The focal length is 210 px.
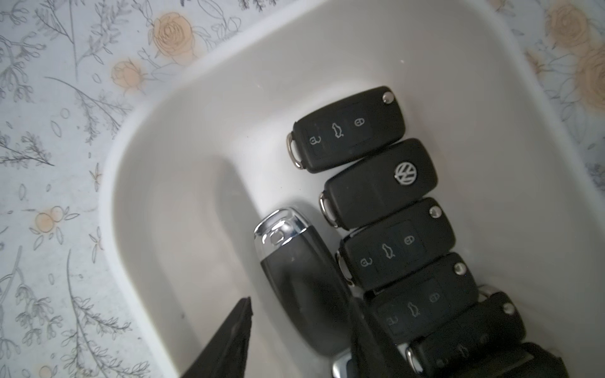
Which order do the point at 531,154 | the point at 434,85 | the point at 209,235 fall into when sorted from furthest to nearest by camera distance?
the point at 209,235
the point at 434,85
the point at 531,154

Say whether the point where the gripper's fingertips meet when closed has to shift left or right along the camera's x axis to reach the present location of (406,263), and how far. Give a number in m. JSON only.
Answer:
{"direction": "right", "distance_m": 0.061}

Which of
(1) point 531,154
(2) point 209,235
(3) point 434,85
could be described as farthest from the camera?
(2) point 209,235

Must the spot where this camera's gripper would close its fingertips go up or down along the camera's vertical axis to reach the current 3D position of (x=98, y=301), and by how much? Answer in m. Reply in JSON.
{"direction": "down", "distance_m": 0.020}

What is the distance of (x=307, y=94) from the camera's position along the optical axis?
13.2 centimetres

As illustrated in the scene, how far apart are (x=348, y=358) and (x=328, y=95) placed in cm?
15.3

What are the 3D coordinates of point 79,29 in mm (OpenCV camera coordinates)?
(-149, -101, 143)

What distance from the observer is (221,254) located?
5.08 inches

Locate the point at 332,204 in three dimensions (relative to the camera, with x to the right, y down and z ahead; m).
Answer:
(0.019, 0.008, 0.125)

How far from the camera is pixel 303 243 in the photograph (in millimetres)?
126

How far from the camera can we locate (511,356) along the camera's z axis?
0.114 meters

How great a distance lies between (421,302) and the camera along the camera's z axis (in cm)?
12.2

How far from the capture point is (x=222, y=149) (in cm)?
13.0

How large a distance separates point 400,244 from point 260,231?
83mm

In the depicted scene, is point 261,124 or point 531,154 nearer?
point 531,154

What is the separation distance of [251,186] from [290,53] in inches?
2.99

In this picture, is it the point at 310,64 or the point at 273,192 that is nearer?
the point at 310,64

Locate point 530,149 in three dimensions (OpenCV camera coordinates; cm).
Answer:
(9.2, -1.5, 8.4)

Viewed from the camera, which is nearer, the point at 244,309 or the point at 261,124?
the point at 244,309

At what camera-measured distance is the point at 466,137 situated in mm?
106

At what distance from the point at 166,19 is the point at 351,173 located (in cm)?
15.7

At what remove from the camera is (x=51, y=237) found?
143mm

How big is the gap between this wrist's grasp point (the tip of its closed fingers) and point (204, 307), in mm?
45

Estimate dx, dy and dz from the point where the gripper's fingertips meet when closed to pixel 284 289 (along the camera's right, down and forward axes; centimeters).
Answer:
(-0.9, 0.4, 2.8)

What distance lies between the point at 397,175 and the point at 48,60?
23.8cm

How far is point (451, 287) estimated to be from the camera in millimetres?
122

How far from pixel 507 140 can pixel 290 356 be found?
0.518 feet
